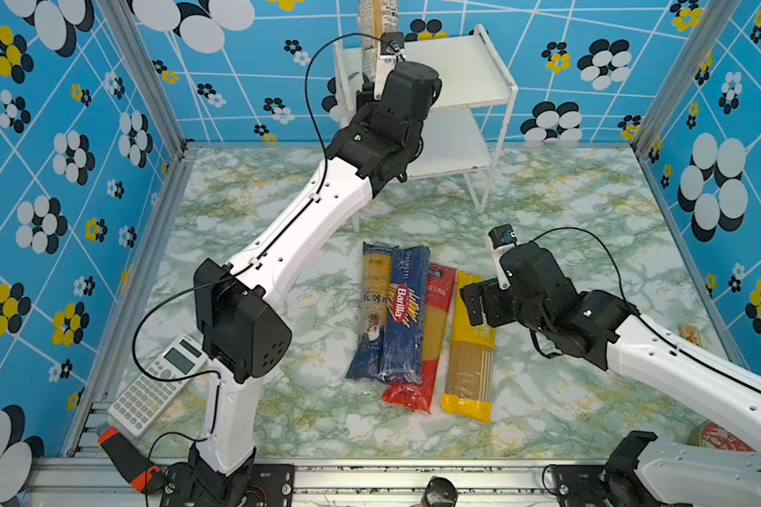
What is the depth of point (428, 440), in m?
0.80
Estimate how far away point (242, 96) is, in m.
1.16
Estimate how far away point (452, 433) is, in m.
0.81
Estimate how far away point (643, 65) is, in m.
1.07
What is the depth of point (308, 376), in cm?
87.0
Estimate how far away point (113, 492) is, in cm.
76.5
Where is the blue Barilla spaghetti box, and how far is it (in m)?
(410, 268), 0.951 m
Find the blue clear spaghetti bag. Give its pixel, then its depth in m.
(367, 363), 0.849 m
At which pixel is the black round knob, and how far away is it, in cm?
(440, 496), 65.5 cm
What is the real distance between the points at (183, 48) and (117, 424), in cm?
73.8
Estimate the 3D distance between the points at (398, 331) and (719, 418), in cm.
47.8
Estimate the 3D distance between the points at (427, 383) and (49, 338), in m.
0.64
